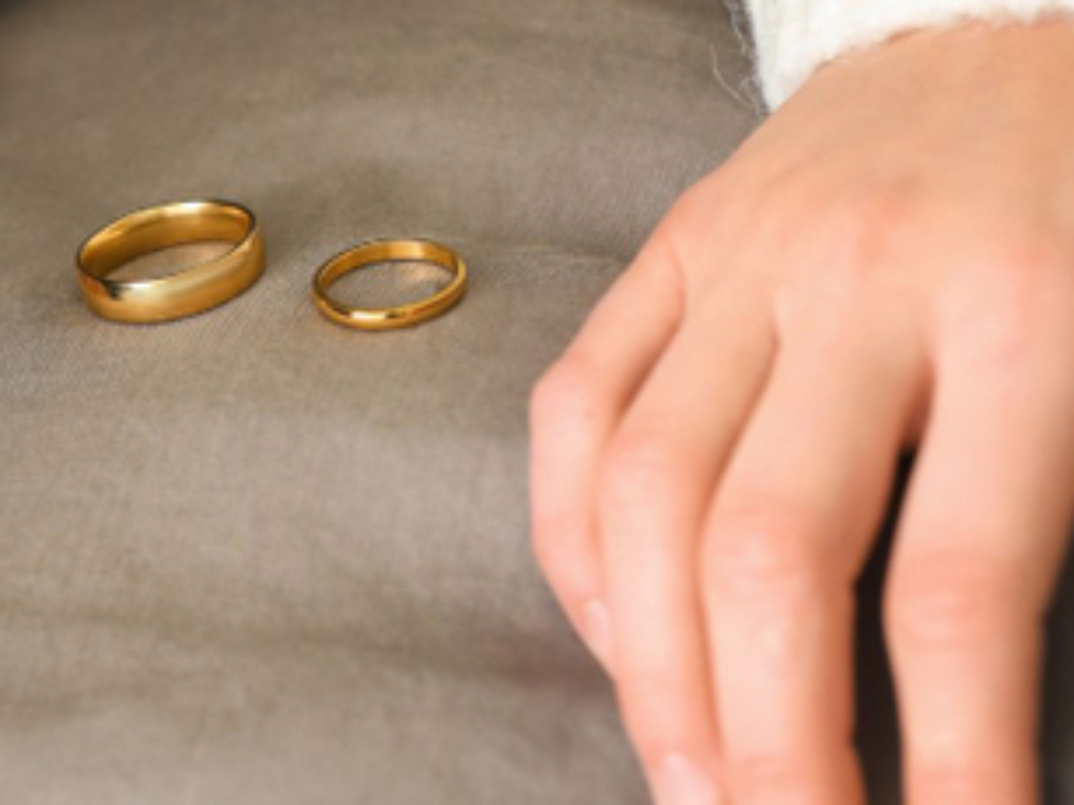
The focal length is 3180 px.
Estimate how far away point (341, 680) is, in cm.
32.2
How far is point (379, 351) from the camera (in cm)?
35.8
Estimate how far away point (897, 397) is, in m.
0.311
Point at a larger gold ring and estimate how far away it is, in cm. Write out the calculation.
Location: (169, 285)
Endpoints: (82, 285), (264, 239)
Size in the image = sqrt((264 - 82)^2 + (285 - 239)^2) = 188 px
Actual size: about 2.2 cm
Depth = focal length * actual size / size in the image = 3180 * 2.2 / 188 = 37.2 cm
